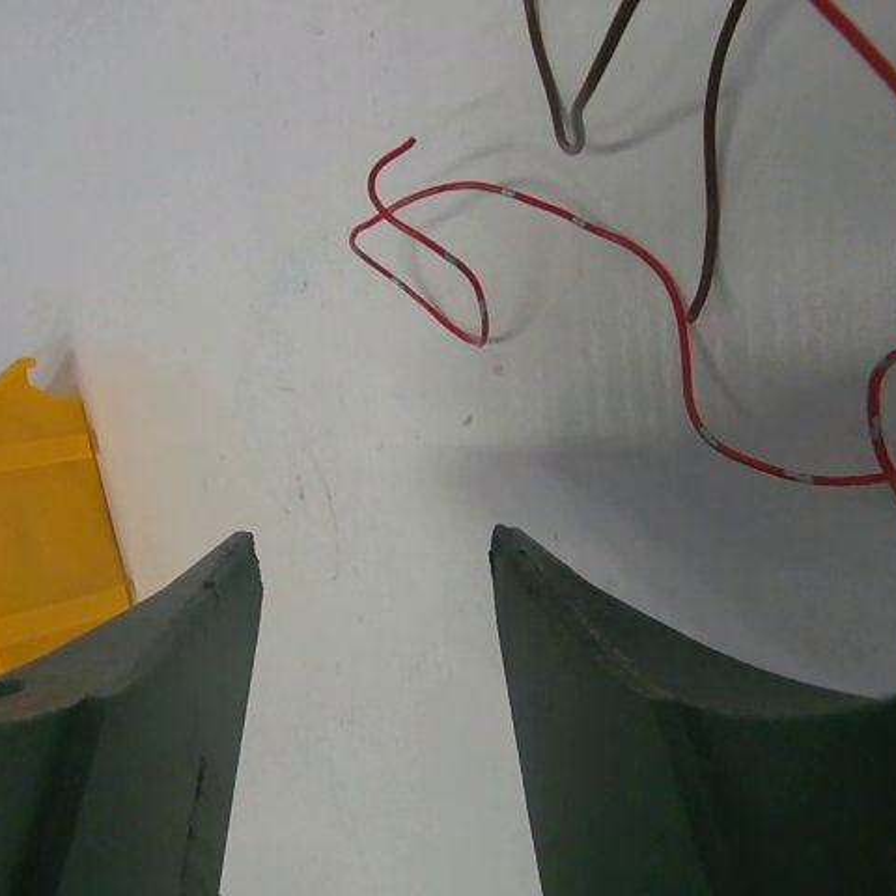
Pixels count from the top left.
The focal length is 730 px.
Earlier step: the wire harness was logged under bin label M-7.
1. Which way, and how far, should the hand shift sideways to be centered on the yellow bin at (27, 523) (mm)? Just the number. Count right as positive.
-196
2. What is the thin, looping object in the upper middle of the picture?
It is a red wire with small pale markings along it.
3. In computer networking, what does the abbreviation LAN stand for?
Local area network
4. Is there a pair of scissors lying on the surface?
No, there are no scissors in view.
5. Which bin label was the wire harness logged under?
M-7
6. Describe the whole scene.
Two dark gripper fingers reach in from the bottom over a pale, slightly scuffed surface. Red and dark brown wires lie across the upper and right parts of the view, and part of a yellow-orange plastic object shows at the left edge.
